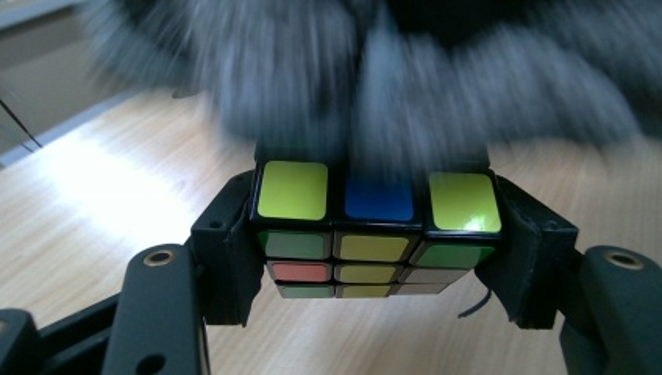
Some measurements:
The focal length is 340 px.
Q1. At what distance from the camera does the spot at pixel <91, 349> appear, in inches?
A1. 2.4 inches.

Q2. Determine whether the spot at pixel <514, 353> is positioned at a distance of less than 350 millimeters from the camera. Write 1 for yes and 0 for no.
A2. 1

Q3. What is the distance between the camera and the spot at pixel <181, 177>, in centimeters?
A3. 29.4 centimeters from the camera.

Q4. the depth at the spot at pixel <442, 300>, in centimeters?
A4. Looks like 16.8 centimeters.

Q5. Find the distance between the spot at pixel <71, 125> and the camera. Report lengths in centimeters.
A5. Close to 133.2 centimeters.

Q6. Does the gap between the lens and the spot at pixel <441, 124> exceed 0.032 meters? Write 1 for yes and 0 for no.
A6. 1

